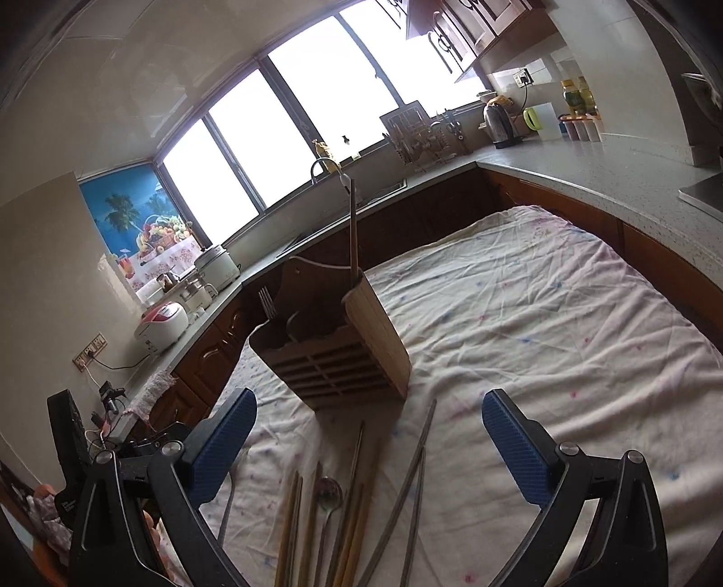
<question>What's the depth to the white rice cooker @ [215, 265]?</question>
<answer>171.7 centimetres</answer>
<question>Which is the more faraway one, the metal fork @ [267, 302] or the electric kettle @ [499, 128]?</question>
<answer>The electric kettle</answer>
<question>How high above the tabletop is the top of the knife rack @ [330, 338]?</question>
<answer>16.1 centimetres</answer>
